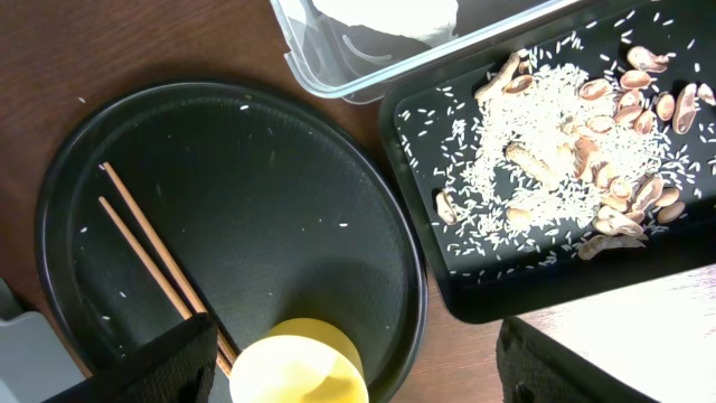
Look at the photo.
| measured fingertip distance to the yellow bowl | 28.8 centimetres |
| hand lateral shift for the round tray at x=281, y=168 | left by 6.2 centimetres |
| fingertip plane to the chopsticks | 21.4 centimetres |
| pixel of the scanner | not visible |
